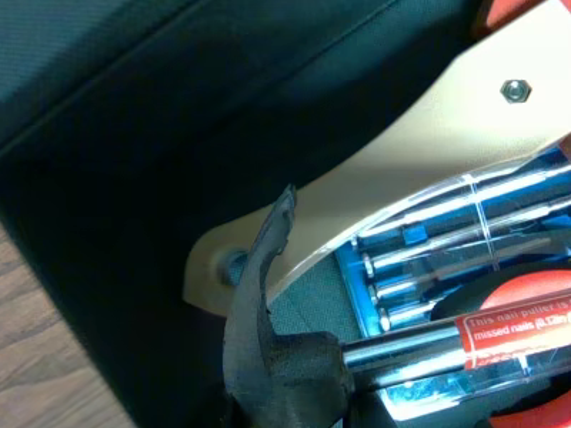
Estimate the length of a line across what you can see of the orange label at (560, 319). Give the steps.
Real span: about 1.0 cm
Opposite edges: (554, 294), (566, 344)
Span in pixels = sqrt((566 - 554)^2 + (344 - 294)^2) = 51 px
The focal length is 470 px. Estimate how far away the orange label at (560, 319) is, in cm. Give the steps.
Distance = focal length * real span / span in pixels = 470 * 1.0 / 51 = 9.2 cm
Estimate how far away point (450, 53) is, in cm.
14.7
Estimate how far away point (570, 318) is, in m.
0.092
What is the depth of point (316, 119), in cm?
15.1
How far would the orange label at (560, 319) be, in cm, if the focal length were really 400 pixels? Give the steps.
Distance = focal length * real span / span in pixels = 400 * 1.0 / 51 = 7.8 cm
